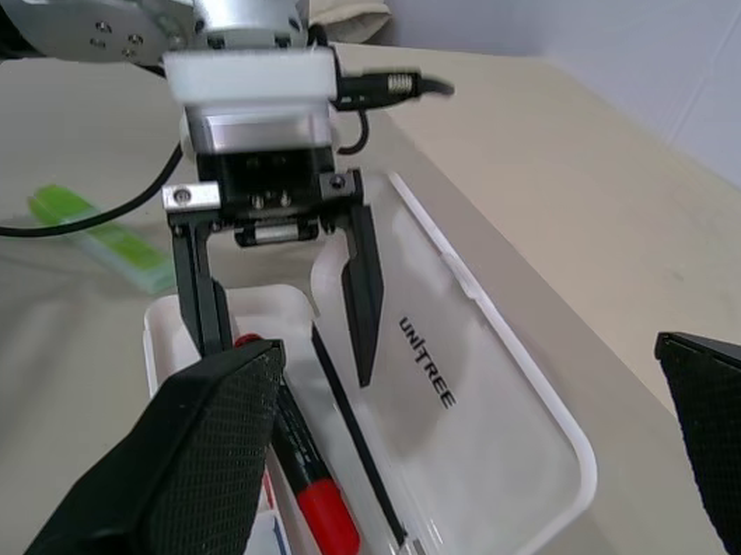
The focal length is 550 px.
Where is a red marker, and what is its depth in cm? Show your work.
Pixel: (317, 494)
Opposite edges: (289, 483), (325, 466)
Apparent span = sqrt((325 - 289)^2 + (483 - 466)^2) = 40 px
Physical span ≈ 1.7 cm
Depth = focal length * physical span / apparent span = 550 * 1.7 / 40 = 23.4 cm
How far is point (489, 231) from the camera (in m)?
0.46
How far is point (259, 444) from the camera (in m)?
0.09
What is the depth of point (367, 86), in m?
0.21
